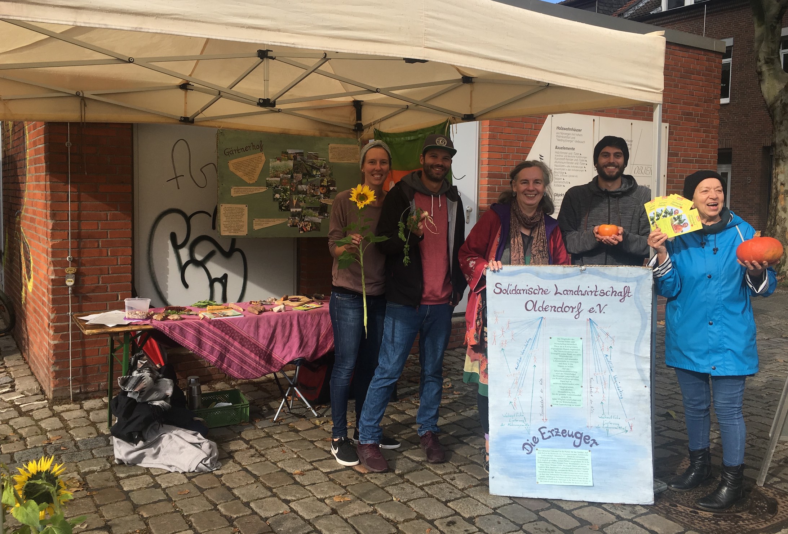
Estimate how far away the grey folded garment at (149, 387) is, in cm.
426.6
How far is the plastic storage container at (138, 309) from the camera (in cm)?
488.7
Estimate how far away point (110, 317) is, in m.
4.672
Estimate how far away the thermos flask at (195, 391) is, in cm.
492.6
